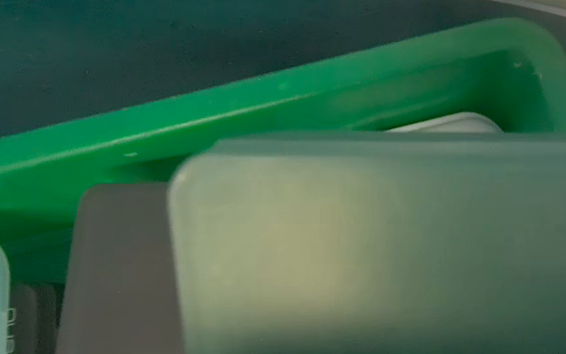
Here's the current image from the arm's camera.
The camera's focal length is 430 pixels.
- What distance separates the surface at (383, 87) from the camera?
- ~6.0 in
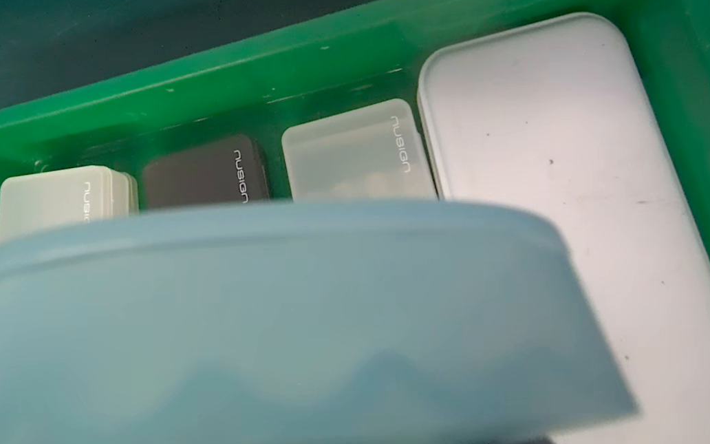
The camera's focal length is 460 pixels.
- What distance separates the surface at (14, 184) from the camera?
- ~8.8 in
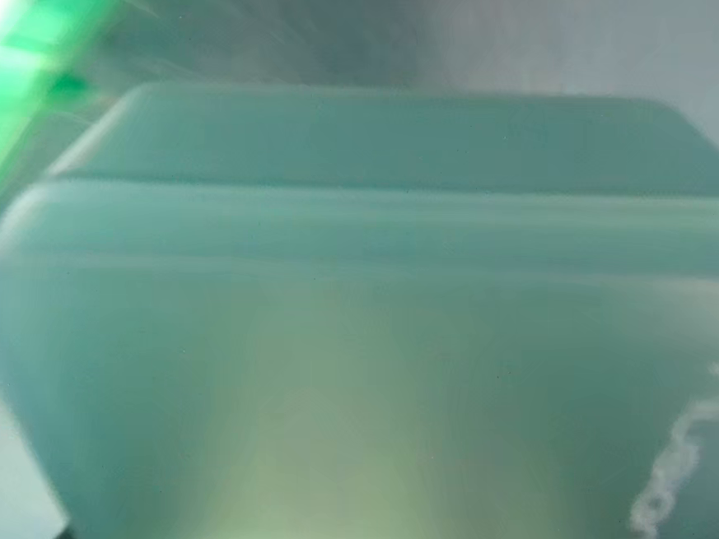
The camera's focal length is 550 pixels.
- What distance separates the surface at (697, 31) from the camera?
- ~6.5 in
